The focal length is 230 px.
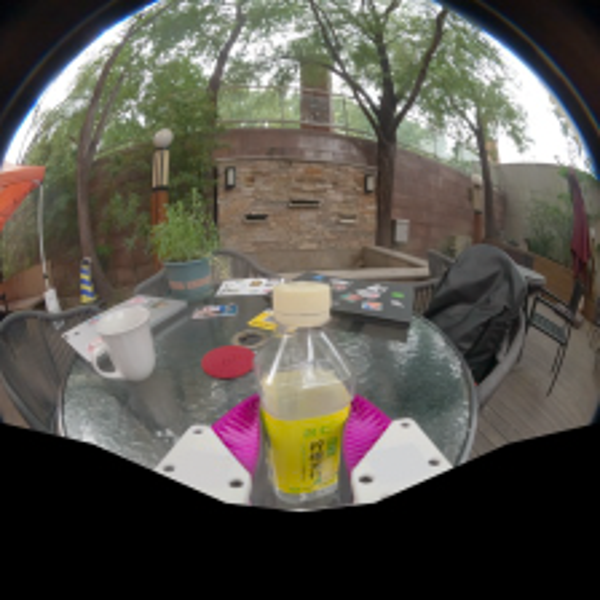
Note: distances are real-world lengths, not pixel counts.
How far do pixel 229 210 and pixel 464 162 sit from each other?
5.214m

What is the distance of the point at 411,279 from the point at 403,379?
6.345 feet

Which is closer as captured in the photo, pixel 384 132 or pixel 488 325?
pixel 488 325

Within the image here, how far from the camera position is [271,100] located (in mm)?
2652

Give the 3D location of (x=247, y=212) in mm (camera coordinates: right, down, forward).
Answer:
(-776, -1239, 3168)

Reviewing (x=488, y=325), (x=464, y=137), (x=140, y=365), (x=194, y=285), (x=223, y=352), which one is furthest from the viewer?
(x=464, y=137)

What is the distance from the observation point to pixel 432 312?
63.5 centimetres

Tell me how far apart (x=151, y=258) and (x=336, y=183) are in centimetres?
303.3

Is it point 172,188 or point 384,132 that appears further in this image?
point 384,132

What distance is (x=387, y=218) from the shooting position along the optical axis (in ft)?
11.768

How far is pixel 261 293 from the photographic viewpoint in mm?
660

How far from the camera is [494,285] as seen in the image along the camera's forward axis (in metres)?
0.472

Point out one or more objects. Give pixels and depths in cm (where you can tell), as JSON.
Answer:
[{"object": "round glass-topped patio bench", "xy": [403, 362]}, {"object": "red screw cap", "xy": [229, 360], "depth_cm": 35.2}, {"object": "brick outdoor fireplace", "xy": [295, 194], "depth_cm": 324.5}, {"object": "white ceramic mug", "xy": [121, 341], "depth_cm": 23.4}]

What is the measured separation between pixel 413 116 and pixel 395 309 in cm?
488.0

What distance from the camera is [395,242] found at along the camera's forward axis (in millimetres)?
3816

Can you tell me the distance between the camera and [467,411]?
21.8cm

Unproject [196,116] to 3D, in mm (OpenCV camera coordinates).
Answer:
(-1385, -2412, 2112)

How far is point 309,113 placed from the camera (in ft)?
9.427
